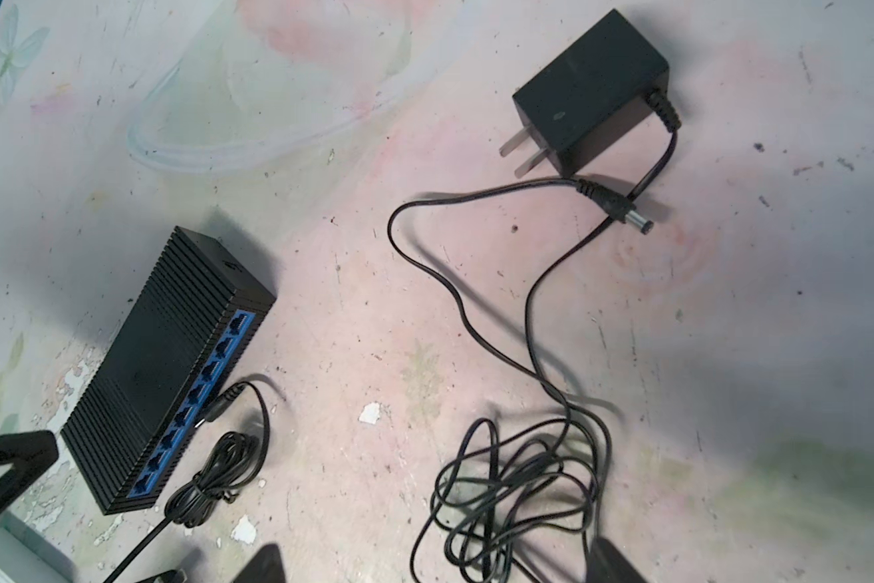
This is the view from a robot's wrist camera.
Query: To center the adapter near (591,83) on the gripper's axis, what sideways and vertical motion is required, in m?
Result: 0.066 m right / 0.082 m up
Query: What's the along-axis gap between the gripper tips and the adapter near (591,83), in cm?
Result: 13.0 cm
